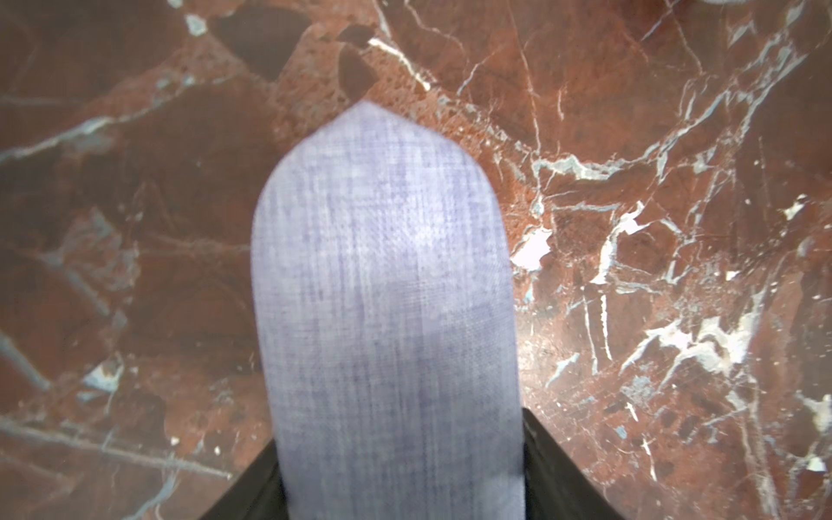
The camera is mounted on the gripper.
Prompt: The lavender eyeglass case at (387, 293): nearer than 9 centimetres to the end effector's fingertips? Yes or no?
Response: yes

